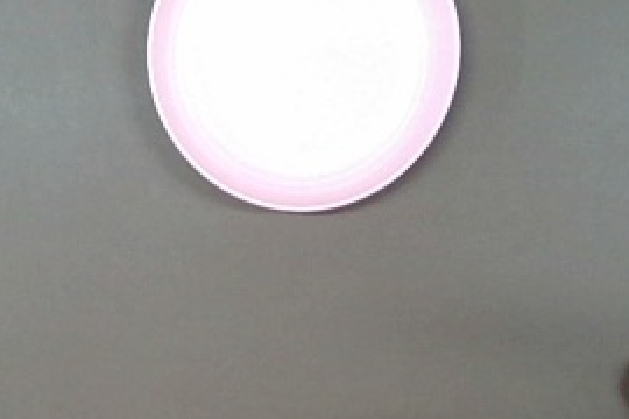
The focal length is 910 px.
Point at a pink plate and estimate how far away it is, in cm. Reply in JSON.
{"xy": [304, 50], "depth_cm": 58.6}
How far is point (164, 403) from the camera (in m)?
0.640
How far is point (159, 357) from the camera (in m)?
0.634
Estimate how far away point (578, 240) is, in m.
0.611
